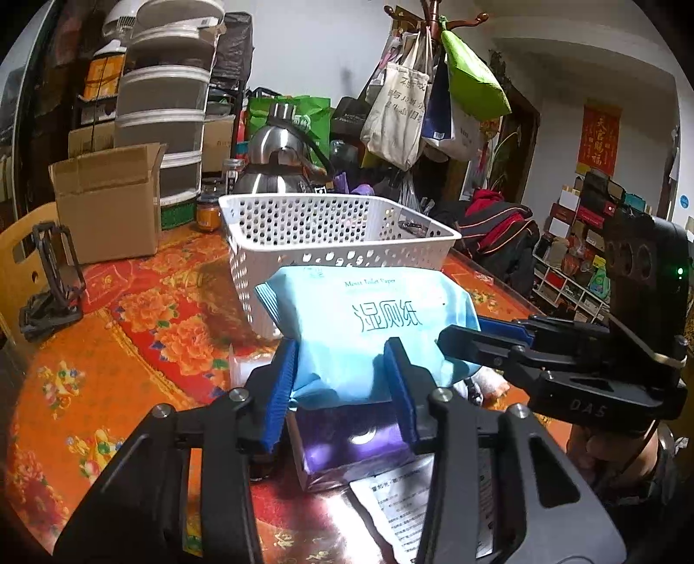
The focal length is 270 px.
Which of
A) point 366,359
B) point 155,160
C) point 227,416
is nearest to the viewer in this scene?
point 227,416

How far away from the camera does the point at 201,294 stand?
0.341 meters

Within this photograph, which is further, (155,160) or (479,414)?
(155,160)

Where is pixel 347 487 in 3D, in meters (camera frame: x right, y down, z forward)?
(0.006, 0.166, 0.157)

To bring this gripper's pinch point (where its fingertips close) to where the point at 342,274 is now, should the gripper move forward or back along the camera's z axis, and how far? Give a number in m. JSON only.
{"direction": "forward", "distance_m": 0.029}

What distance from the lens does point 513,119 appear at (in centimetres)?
199.3

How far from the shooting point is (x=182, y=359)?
0.238 meters

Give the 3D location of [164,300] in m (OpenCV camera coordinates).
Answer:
(-0.246, 0.037, 0.312)

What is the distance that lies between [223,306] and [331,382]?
0.886 ft

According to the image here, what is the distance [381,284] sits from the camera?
0.159 metres

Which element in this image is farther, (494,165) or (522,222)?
(494,165)

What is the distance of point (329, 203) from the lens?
45.2 cm

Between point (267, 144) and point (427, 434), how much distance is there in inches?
19.88

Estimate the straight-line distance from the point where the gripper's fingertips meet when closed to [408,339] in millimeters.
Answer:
38

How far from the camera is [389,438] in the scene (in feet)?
0.441

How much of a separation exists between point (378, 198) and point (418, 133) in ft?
1.765

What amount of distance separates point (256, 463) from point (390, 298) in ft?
0.512

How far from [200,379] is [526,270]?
0.939 m

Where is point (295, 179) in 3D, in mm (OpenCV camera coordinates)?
(-87, -182, 487)

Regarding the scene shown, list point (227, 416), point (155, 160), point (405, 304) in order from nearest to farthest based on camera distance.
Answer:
1. point (227, 416)
2. point (405, 304)
3. point (155, 160)

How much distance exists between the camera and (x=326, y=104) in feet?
3.407

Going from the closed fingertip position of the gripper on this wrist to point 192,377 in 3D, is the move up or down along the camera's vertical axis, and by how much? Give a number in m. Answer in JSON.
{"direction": "down", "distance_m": 0.068}

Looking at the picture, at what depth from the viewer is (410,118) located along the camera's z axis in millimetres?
817

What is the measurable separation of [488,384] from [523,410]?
0.707 ft

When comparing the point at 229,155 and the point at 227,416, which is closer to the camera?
the point at 227,416

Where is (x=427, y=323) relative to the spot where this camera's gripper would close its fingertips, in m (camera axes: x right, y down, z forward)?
(0.052, -0.005, 0.020)

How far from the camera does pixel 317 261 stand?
0.806 feet
